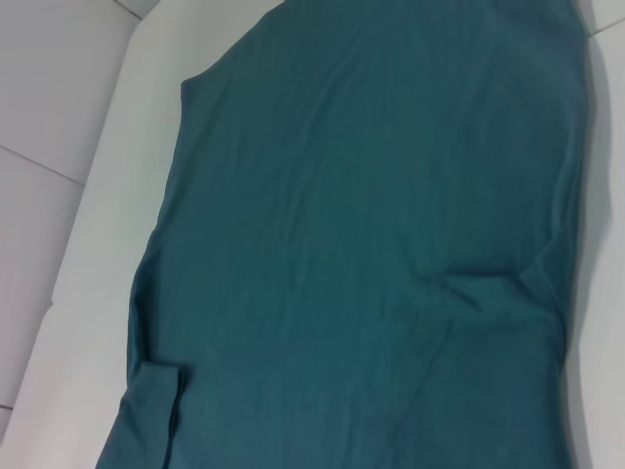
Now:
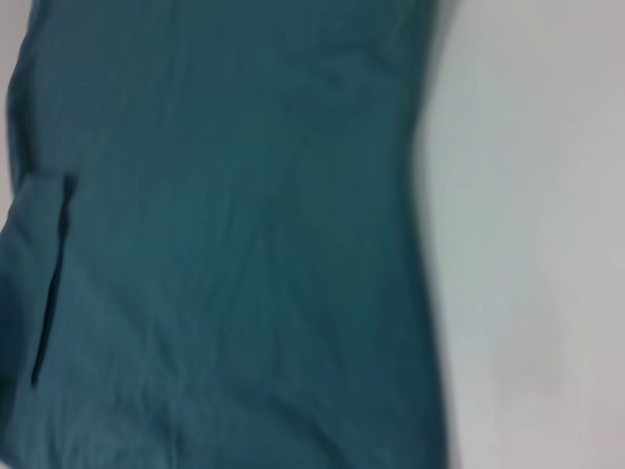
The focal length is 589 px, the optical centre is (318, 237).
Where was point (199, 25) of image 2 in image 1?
[323, 233]
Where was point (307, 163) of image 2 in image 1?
[442, 389]
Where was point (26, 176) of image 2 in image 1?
[142, 365]
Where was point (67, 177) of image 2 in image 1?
[183, 370]
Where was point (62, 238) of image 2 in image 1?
[171, 436]
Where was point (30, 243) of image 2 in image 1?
[139, 437]
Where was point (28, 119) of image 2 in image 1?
[150, 307]
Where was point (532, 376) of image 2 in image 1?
out of view
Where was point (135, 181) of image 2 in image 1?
[251, 383]
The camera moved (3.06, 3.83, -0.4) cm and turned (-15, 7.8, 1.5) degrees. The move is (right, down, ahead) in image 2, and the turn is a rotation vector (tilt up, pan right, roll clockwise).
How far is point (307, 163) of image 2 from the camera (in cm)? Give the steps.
Same point in image 1: (442, 389)
Lens distortion: small
With the camera's turn undone = (442, 389) rotated by (15, -7.8, -1.5) degrees = (359, 228)
Shift in y = 228 - 163 = 65 px
Pixels from centre = 228 - 237 = -9 px
Depth = (focal length × move down - pixels from centre × move ahead) / shift = (589 × 3.83 - (-9) × (-0.4)) / 65 = (2255.87 - 3.6) / 65 = 2252.27 / 65 = 34.7 cm
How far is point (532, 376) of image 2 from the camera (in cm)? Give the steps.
Same point in image 1: out of view, so can't triangulate
Estimated depth ≈ 24.9 cm
